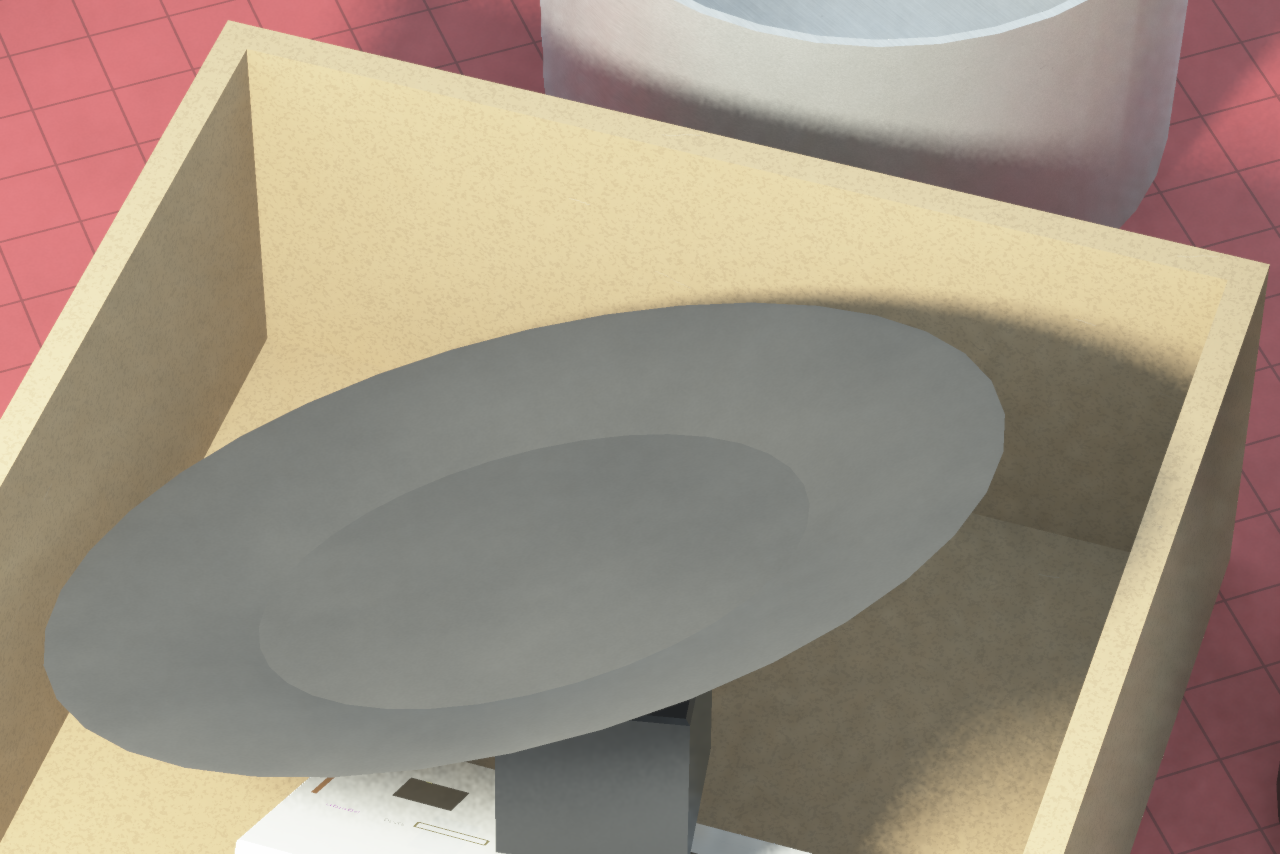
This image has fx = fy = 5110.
est. distance the point at [960, 303] to the plate @ [524, 540]:
0.5 ft
est. distance the point at [353, 523] to the point at [1131, 525]:
0.8 ft
est. distance the point at [644, 157] to the point at [813, 56]:
0.2 ft
est. distance the point at [545, 634] to the point at [220, 119]:
0.8 ft
